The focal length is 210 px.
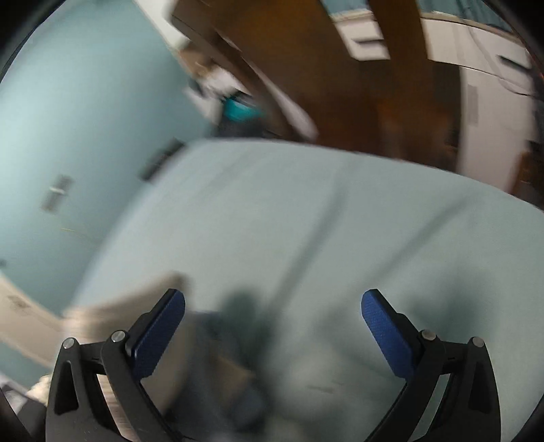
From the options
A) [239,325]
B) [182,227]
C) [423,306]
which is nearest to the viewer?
[423,306]

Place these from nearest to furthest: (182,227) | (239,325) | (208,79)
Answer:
(239,325), (182,227), (208,79)

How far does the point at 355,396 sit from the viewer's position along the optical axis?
164 millimetres

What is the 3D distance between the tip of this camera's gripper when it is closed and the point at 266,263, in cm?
19.9

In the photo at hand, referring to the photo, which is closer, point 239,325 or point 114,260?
point 239,325

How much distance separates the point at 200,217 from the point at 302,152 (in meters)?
0.285

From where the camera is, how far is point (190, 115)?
4.630ft

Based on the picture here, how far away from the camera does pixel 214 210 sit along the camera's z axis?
470mm

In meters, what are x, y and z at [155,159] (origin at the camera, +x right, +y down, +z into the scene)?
(-0.889, -0.528, 1.361)

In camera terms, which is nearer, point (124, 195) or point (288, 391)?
point (288, 391)

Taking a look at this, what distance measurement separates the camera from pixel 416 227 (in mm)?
245

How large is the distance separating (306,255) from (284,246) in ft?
0.138

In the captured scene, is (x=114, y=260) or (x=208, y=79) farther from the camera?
(x=208, y=79)

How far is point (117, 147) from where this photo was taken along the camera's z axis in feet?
3.767

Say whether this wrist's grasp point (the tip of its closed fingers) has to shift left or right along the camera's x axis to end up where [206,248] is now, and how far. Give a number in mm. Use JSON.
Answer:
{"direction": "left", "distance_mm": 132}

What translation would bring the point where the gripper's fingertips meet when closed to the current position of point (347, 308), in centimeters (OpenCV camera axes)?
(9.2, 6.2, 10.5)

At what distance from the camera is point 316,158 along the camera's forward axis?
42.1 cm

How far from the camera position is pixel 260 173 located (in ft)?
1.567

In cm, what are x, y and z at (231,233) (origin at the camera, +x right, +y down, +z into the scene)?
(-7.7, 1.0, 40.1)

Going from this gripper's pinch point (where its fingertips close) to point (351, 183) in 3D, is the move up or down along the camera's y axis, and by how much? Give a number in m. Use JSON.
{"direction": "up", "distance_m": 0.116}

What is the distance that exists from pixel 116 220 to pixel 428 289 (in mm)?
1794

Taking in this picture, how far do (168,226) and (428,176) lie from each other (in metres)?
0.613

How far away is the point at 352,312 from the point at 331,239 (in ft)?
0.372

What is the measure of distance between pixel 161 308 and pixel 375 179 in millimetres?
354

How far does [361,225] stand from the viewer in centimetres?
29.0

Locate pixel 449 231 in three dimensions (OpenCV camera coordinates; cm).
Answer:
(24.7, 0.4, 21.4)

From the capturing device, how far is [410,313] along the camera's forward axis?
19.1 centimetres
